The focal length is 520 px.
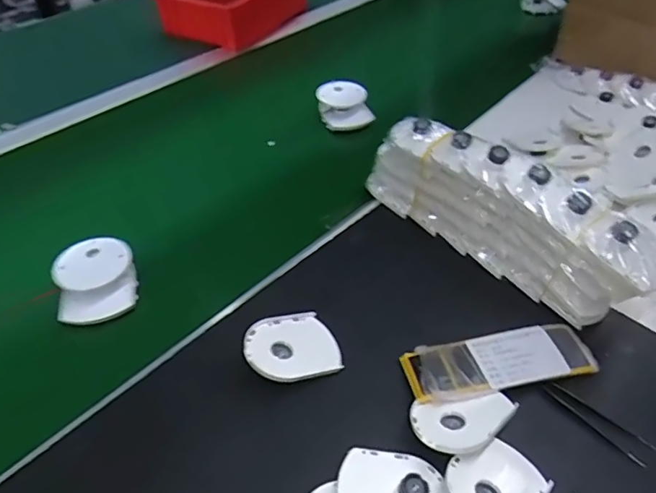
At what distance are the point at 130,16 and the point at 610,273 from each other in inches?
50.31

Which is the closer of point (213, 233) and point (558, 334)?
point (558, 334)

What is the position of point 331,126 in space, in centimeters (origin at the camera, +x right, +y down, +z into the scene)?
(0.5, -16.3, 70.6)

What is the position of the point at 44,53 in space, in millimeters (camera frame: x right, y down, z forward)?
(-654, -445, 1242)

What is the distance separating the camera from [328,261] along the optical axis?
54.0 cm

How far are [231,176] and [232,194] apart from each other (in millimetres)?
26

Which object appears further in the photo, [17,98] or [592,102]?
[17,98]

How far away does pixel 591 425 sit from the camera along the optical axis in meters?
0.384

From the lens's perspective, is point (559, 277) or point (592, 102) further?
point (592, 102)

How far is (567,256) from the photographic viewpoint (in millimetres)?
428

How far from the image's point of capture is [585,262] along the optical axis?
1.359ft

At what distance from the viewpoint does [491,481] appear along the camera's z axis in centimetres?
35.0

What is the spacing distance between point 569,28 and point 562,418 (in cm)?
86.5

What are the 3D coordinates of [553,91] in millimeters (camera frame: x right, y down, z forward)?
(357, -245, 805)

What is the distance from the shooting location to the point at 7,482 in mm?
384

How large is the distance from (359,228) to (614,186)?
0.288 meters

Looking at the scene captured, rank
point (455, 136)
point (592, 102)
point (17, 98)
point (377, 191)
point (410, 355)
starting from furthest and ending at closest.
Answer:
point (17, 98)
point (592, 102)
point (377, 191)
point (455, 136)
point (410, 355)

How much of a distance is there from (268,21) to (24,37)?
1.975 ft

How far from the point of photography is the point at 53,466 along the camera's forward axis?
1.318 feet

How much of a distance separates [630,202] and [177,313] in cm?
61.7

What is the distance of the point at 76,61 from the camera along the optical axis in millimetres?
1275

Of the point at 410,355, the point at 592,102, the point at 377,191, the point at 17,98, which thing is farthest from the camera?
the point at 17,98

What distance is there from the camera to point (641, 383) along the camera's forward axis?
41.0 cm
